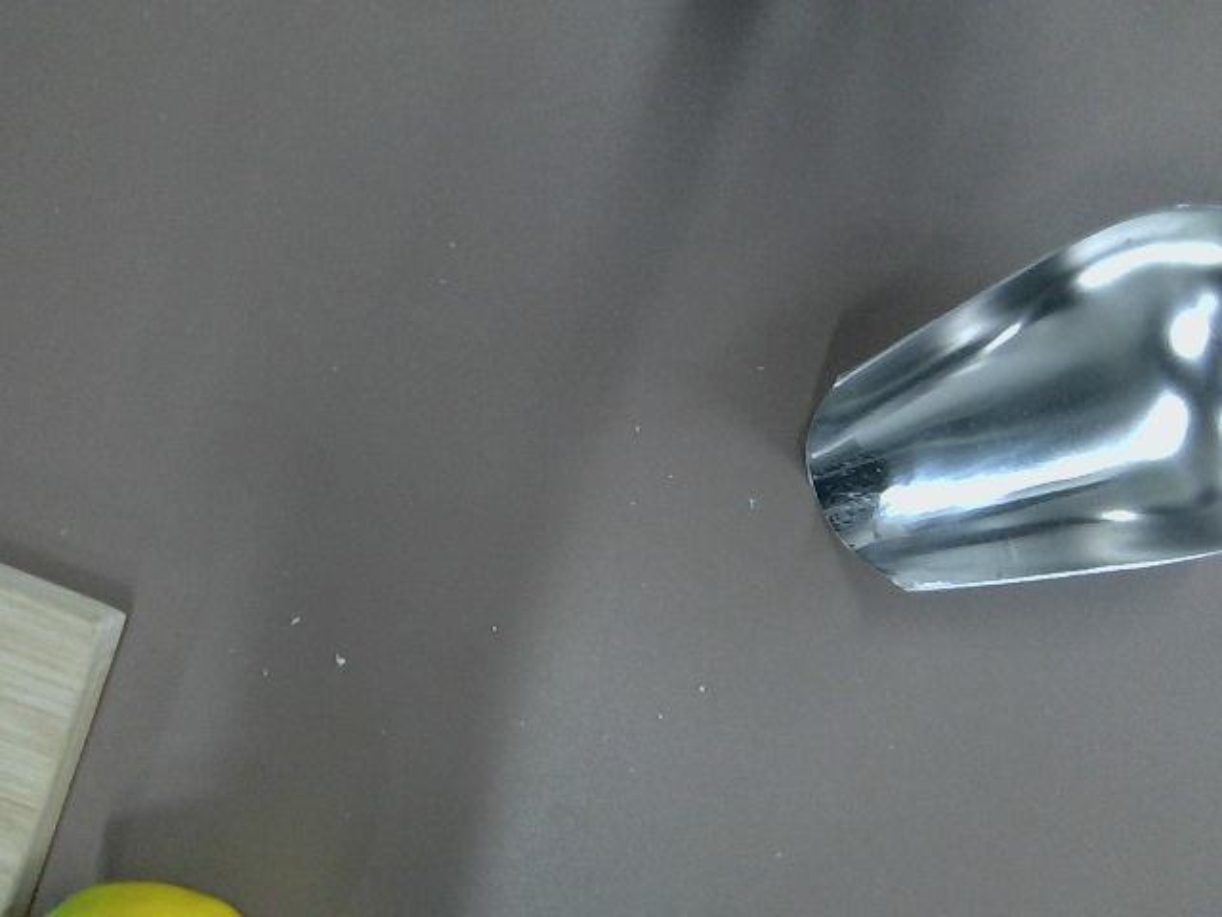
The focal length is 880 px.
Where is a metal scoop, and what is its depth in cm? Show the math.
Pixel: (1033, 438)
Endpoints: (1007, 279), (1042, 577)
Size in the image = √((1042 − 1007)² + (577 − 279)²) = 300 px
Real size ≈ 9.2 cm
Depth = focal length × real size / size in the image = 880 × 9.2 / 300 = 27.0 cm
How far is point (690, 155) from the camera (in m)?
0.28
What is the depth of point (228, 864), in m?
0.29
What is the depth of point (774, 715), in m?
0.29
